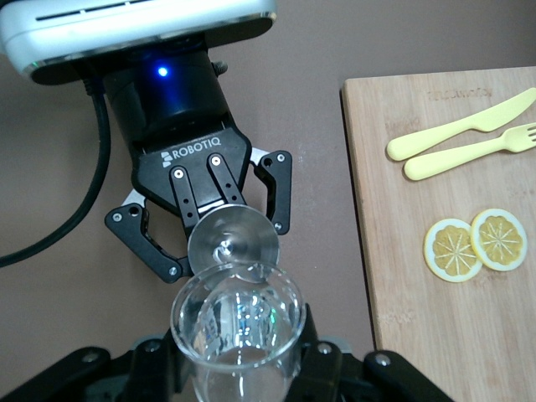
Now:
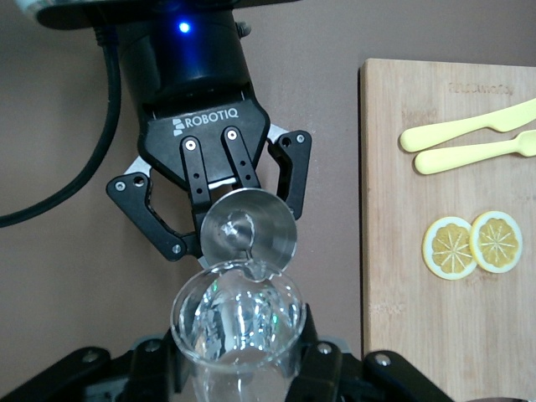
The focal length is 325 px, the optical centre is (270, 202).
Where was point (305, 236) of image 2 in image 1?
[306, 253]
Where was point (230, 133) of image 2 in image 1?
[214, 159]
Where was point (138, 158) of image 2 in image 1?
[133, 191]
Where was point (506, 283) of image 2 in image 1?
[516, 280]
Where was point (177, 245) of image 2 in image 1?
[174, 268]
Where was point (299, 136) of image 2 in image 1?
[279, 156]
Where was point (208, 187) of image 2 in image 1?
[198, 210]
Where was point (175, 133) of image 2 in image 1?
[164, 165]
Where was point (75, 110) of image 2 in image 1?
[82, 157]
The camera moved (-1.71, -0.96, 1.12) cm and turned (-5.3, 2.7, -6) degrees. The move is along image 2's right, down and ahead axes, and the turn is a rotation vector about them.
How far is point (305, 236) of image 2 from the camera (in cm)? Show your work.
Same point in image 1: (306, 253)
Lens distortion: small
With the camera's turn undone = (306, 253) rotated by (5.3, -2.7, 6) degrees = (286, 225)
Shift in x = 286 − 305 = -19 px
Pixels from centre = 286 − 270 = 16 px
Depth = (focal length × move right − pixels from centre × move ahead) / shift = (325 × (-1.71) − 16 × 1.12) / (-19) = (-555.75 − 17.92) / (-19) = -573.67 / (-19) = 30.2 cm
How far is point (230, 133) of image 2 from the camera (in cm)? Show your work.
Same point in image 1: (214, 159)
Lens distortion: small
With the camera's turn undone = (214, 159) rotated by (5.3, -2.7, 6) degrees = (204, 121)
Shift in x = 204 − 230 = -26 px
Pixels from centre = 204 − 270 = -66 px
Depth = (focal length × move right − pixels from centre × move ahead) / shift = (325 × (-1.71) − (-66) × 1.12) / (-26) = (-555.75 − (-73.92)) / (-26) = -481.83 / (-26) = 18.5 cm
